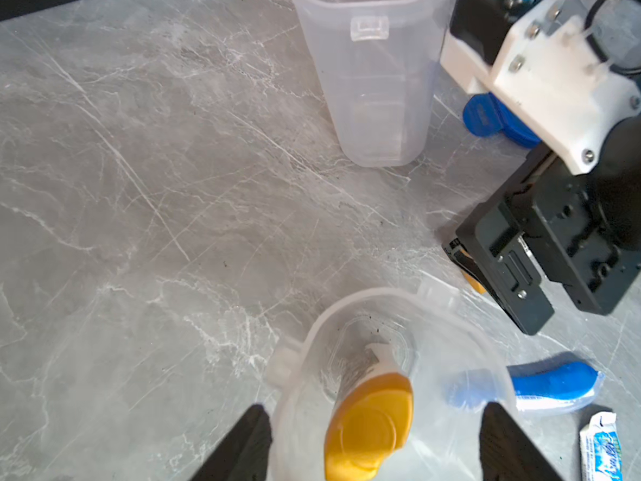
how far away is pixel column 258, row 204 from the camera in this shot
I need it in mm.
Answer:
Approximately 278 mm
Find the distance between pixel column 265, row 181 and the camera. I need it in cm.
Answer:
Approximately 28.0 cm
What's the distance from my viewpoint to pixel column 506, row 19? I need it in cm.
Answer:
Approximately 13.6 cm
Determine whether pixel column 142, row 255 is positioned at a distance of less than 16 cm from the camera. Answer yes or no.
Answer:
No
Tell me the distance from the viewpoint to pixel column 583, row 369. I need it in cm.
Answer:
Approximately 23.1 cm
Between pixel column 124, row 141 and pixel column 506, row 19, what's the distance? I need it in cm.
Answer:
Approximately 26.9 cm
